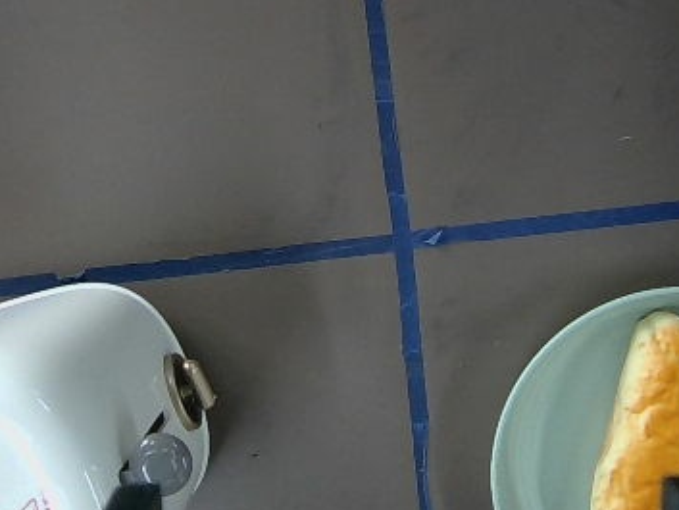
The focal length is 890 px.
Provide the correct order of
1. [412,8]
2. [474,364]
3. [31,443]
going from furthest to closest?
[474,364] > [412,8] > [31,443]

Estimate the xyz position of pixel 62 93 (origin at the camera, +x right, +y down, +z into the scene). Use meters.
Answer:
(-0.150, -0.087, 0.477)

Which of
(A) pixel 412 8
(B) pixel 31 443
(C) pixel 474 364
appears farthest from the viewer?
(C) pixel 474 364

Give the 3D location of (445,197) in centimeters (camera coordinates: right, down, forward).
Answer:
(5.8, -3.2, 48.5)

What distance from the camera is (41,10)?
0.470 m

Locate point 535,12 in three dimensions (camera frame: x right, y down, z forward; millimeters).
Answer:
(105, -130, 467)

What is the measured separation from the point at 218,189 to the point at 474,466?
0.210m

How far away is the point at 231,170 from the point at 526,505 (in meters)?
0.244

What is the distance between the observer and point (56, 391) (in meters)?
0.350

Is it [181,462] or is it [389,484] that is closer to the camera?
[181,462]

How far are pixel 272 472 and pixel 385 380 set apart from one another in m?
0.083

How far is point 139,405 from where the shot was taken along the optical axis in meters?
0.396

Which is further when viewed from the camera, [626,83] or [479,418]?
[479,418]

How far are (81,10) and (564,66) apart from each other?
10.31 inches

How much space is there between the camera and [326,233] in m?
0.489

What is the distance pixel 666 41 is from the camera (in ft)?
1.539

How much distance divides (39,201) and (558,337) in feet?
0.956

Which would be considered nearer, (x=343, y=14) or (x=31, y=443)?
(x=31, y=443)

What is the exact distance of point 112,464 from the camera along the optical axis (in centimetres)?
35.6

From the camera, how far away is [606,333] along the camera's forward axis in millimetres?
488

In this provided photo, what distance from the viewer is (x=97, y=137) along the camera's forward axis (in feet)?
1.578

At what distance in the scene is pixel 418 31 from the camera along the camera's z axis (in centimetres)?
47.0

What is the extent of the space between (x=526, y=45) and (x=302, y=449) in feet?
0.836
